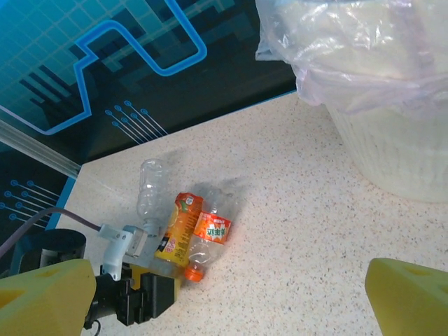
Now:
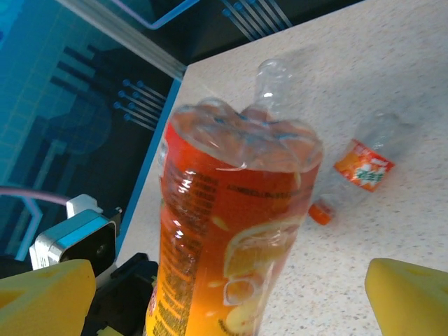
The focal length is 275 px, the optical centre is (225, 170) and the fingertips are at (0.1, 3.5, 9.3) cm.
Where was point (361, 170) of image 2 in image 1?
[209, 229]
